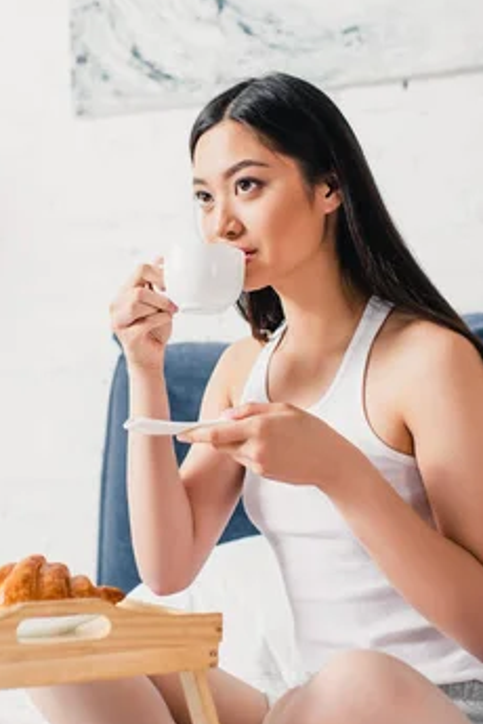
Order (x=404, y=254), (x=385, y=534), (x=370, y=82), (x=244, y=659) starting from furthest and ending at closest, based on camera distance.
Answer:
(x=370, y=82) > (x=244, y=659) > (x=404, y=254) > (x=385, y=534)

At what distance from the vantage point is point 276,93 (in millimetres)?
1647

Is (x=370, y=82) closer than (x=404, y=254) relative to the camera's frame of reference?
No

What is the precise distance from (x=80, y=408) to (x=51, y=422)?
7 cm

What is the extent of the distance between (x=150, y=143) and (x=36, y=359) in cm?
50

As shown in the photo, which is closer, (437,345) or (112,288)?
(437,345)

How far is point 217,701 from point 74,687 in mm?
202

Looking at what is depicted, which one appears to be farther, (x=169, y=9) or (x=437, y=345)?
(x=169, y=9)

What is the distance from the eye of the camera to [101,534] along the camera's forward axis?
8.57 ft

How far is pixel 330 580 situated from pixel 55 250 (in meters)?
1.47

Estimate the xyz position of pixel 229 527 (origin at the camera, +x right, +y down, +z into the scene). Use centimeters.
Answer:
(-2, 28, 245)

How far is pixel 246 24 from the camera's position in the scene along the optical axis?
8.83ft

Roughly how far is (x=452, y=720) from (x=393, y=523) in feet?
0.62

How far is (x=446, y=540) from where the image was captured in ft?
4.70

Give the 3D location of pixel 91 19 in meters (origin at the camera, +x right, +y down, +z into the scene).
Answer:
(-0.30, -0.68, 2.83)

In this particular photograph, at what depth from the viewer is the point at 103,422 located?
2.87 m

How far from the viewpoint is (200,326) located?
2.78 metres

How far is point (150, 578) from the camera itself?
5.63ft

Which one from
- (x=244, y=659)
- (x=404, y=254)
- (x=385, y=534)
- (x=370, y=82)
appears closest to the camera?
(x=385, y=534)

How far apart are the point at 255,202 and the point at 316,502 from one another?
0.34 meters

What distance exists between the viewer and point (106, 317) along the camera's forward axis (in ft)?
9.44

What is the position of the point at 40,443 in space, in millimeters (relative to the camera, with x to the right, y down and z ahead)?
(-409, 167, 2918)

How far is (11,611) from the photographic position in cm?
119
